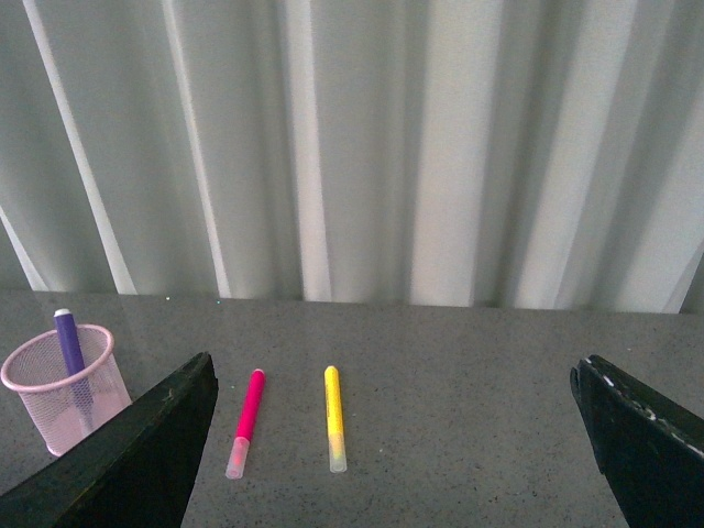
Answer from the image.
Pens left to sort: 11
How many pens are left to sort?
There are 11 pens left to sort.

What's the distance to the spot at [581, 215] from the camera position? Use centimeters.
56.3 centimetres

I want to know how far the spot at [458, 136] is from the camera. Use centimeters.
53.0 centimetres

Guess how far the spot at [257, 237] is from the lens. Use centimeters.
64.2 centimetres

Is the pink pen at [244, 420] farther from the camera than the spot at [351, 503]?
yes

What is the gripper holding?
The gripper isn't holding anything.

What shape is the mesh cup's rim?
The mesh cup's rim is round.

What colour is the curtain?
Light grey

